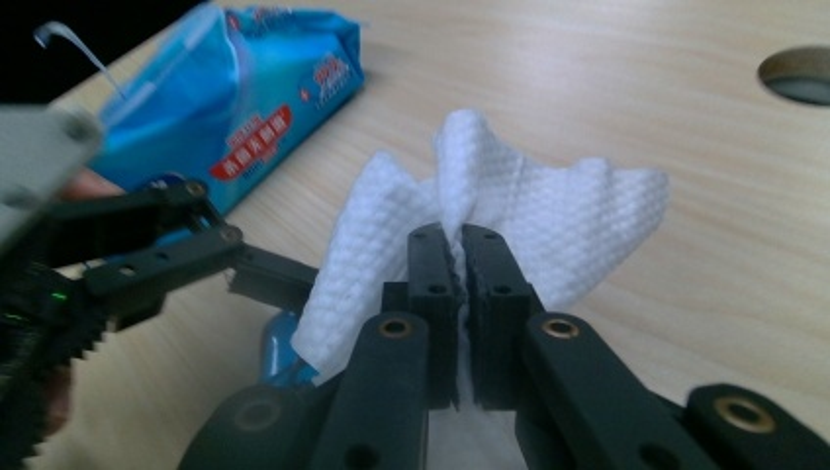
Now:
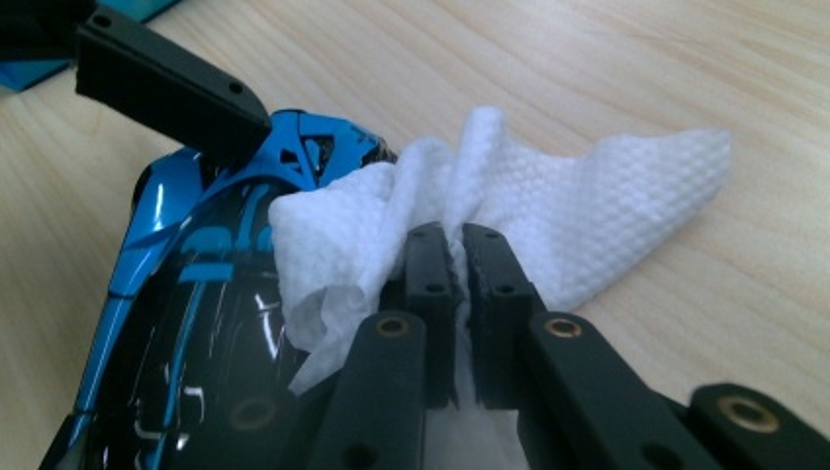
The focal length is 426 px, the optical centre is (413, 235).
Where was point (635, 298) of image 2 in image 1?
hidden
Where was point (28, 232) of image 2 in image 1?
[177, 378]
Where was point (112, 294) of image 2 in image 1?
hidden
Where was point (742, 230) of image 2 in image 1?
[674, 312]
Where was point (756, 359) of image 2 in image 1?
hidden
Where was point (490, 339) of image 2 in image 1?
on the gripper
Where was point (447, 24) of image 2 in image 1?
hidden
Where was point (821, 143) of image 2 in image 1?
[721, 239]
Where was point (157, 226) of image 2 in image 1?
[279, 369]
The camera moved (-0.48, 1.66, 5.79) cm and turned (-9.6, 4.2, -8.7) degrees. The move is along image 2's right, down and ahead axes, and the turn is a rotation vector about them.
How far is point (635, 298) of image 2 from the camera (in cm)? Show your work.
In image 1: hidden, so can't triangulate
Depth: about 10.9 cm
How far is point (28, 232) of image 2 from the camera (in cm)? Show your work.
In image 1: (177, 378)
Lens distortion: small
Corrected for the turn = (177, 378) rotated by (9.6, -4.2, 8.7) degrees = (130, 268)
Disparity in x = 130 - 28 = 102 px
Pixels from centre = 130 - 413 = -283 px
Depth = (focal length * move right - pixels from centre * move ahead) / disparity = (426 * (-0.48) - (-283) * 5.79) / 102 = (-204.48 - (-1638.57)) / 102 = 1434.09 / 102 = 14.1 cm
